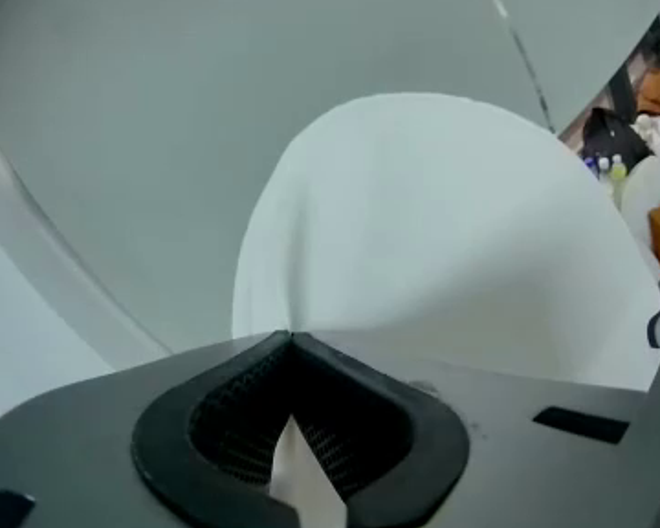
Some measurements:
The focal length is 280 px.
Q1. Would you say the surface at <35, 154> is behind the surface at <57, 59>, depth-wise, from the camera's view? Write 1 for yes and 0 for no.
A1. 1

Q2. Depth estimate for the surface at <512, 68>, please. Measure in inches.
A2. 28.6 in

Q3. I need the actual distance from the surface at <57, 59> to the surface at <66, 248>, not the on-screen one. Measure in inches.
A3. 24.4 in

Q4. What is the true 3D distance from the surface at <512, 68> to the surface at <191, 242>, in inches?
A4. 47.8 in

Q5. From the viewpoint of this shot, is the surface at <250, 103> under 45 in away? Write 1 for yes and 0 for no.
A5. 1

